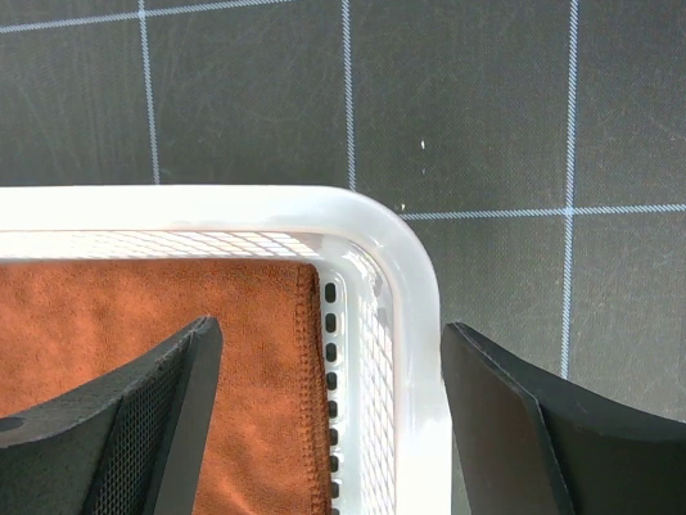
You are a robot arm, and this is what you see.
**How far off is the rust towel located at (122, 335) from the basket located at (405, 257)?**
174 mm

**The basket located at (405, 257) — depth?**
150 mm

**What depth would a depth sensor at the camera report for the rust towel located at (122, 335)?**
256 mm

